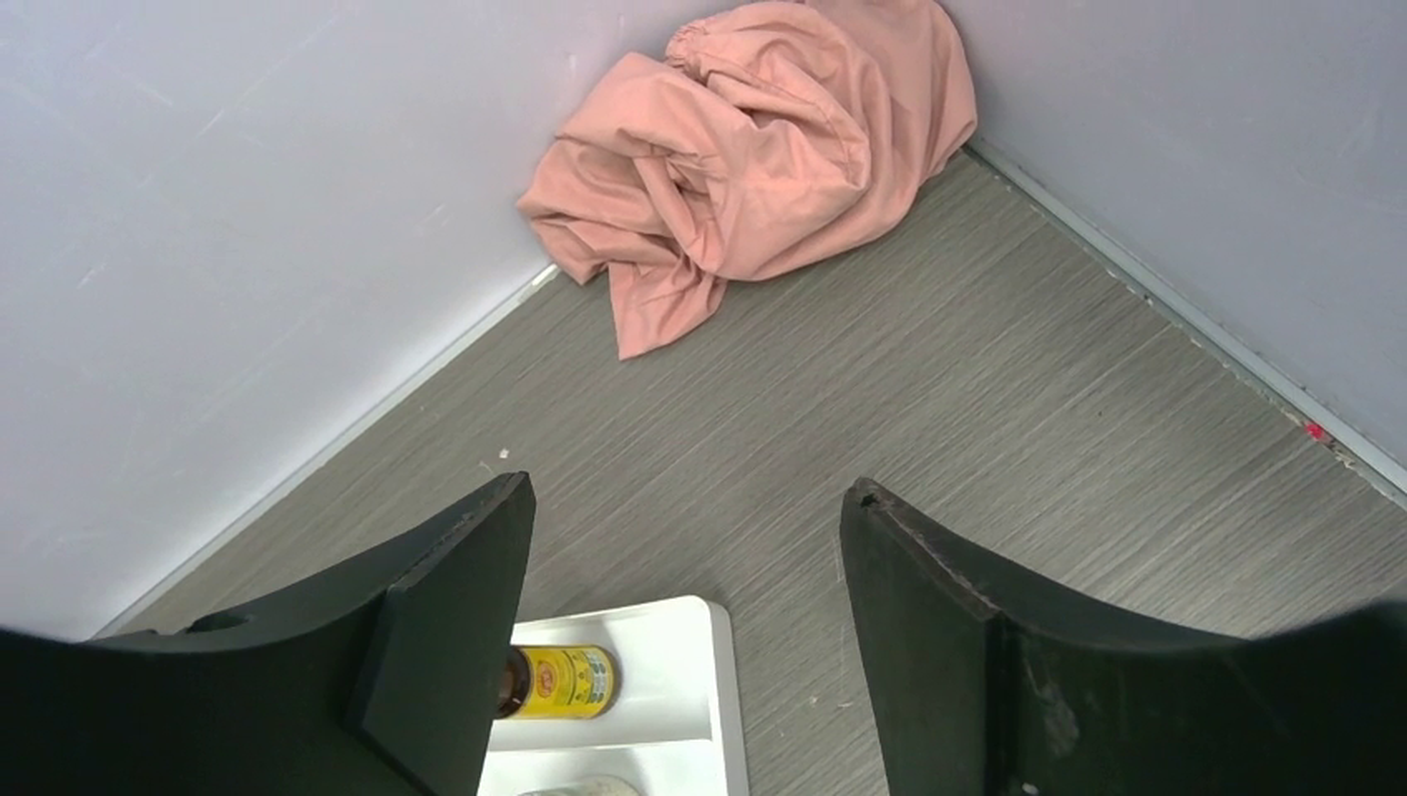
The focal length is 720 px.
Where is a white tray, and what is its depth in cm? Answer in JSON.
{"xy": [661, 742], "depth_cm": 42.6}
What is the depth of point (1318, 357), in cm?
35.8
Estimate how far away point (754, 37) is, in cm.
44.4
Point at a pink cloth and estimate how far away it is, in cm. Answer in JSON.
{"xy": [745, 156], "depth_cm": 43.7}
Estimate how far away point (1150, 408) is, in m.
0.398
